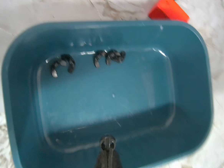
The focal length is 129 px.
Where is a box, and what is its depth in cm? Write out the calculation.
Pixel: (19, 88)
Opposite edges: (5, 114), (211, 93)
Size in pixels = sqrt((211 - 5)^2 + (114 - 93)^2) = 207 px
Real size: about 23.5 cm
Depth = focal length * real size / size in pixels = 129 * 23.5 / 207 = 14.6 cm
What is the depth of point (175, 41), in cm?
18.6
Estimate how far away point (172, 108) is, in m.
0.22
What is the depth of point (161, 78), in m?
0.22
